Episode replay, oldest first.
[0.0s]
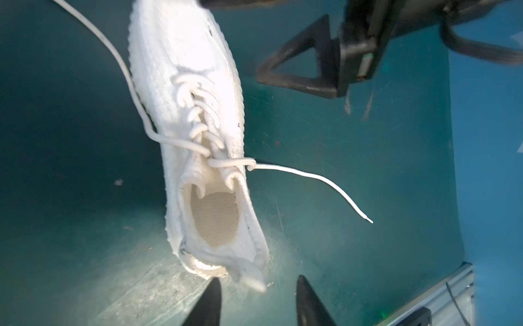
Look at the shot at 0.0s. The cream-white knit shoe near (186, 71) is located 0.154 m from the end effector's fingertips.
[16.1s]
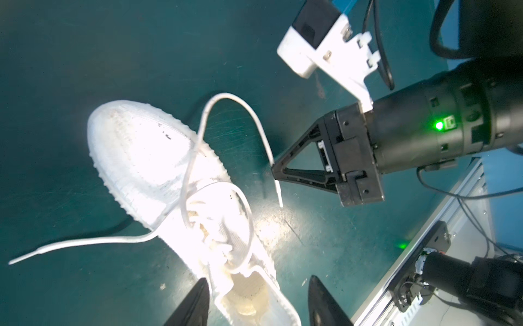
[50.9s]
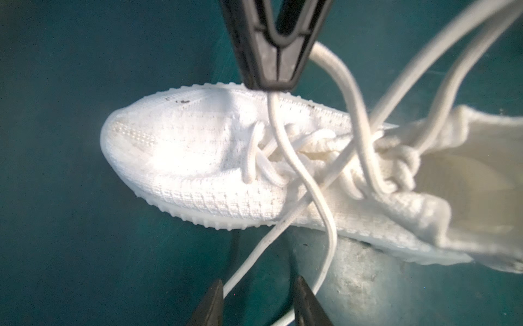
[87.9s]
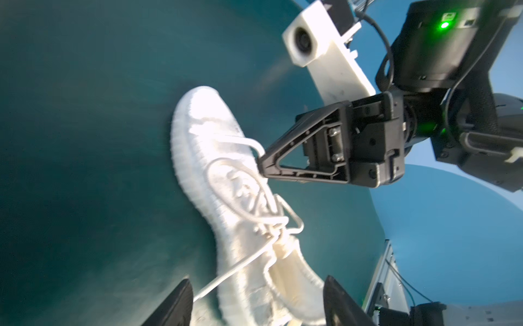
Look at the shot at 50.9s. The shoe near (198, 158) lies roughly 0.072 m from the fingertips.
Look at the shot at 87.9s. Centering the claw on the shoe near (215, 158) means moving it 0.038 m left and 0.025 m up.
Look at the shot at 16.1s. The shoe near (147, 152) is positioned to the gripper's left.
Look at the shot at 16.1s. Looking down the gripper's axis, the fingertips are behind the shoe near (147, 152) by 0.087 m.
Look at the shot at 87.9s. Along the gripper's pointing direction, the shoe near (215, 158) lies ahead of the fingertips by 0.102 m.
